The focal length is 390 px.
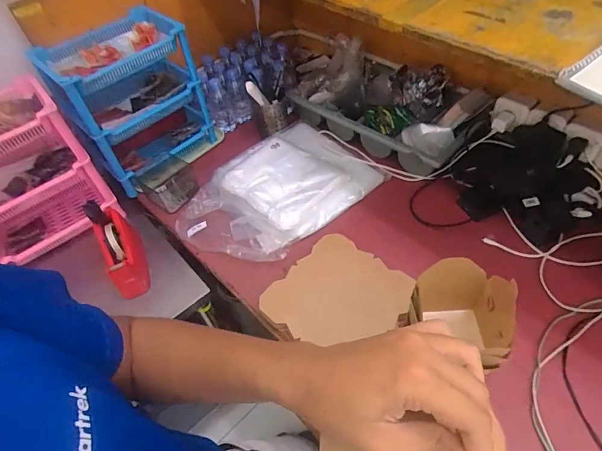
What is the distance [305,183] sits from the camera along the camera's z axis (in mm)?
974

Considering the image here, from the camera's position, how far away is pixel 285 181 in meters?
0.99

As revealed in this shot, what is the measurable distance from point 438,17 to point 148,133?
747 mm

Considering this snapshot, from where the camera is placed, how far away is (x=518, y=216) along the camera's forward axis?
35.50 inches

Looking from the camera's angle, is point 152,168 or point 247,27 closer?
point 152,168

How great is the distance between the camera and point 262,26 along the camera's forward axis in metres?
1.51

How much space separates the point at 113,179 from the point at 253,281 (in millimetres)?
461

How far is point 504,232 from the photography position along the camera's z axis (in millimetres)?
881

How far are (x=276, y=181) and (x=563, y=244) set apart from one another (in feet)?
2.15

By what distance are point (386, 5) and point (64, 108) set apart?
69.7 cm

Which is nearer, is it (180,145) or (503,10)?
(503,10)

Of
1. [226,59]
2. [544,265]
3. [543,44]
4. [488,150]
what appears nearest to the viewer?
[543,44]

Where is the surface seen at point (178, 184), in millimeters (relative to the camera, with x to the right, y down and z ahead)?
(-323, -107, 1037)

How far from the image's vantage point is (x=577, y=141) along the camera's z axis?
0.88m

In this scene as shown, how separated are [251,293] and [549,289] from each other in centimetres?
61.2

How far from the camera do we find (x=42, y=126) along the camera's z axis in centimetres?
80.7

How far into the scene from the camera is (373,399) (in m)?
0.24

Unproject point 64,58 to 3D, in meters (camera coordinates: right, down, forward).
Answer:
(-0.530, -0.375, 0.884)

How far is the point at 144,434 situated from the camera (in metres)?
0.32

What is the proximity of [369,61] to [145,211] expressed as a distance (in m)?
0.78

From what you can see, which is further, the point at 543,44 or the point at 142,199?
the point at 142,199

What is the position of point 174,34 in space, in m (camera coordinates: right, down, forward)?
(-0.292, -0.440, 0.905)

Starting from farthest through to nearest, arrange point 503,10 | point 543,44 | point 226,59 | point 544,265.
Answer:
1. point 226,59
2. point 544,265
3. point 503,10
4. point 543,44
